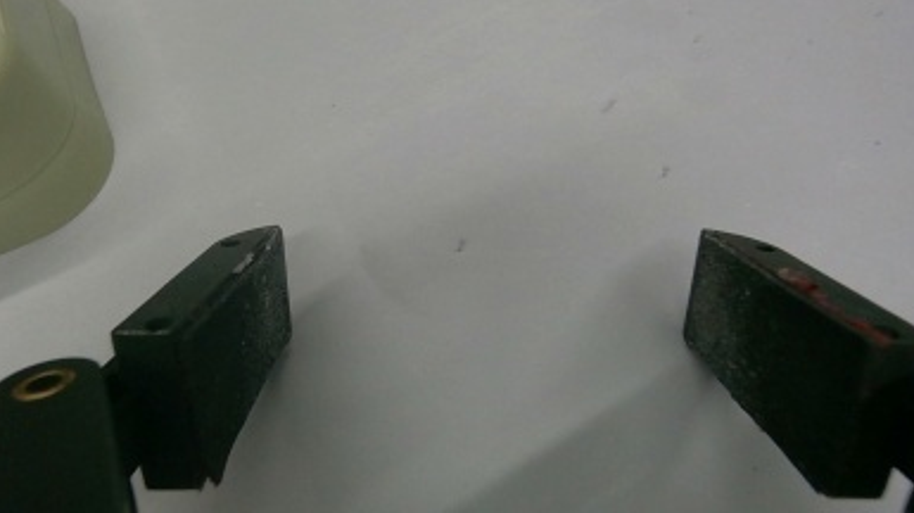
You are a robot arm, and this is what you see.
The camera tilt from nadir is 25 deg.
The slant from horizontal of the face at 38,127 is 87 deg.
